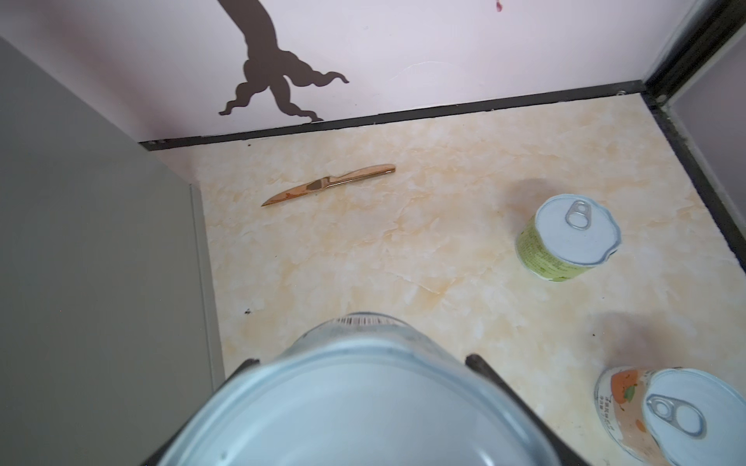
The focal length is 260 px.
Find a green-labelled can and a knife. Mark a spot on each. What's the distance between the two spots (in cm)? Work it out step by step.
Green-labelled can: pixel (569, 238), depth ≈ 26.3 cm
Knife: pixel (328, 183), depth ≈ 41.3 cm
Difference in the image plane ≈ 27.2 cm
Depth difference = 41.3 - 26.3 = 15.0 cm
Straight-line distance = sqrt(difference in the image plane^2 + depth difference^2) = sqrt(27.2^2 + 15.0^2) = 31.1 cm
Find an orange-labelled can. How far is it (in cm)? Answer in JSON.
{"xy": [670, 416], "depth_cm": 19.8}
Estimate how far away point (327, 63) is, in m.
0.419
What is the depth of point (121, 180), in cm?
30.3
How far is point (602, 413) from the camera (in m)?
0.245
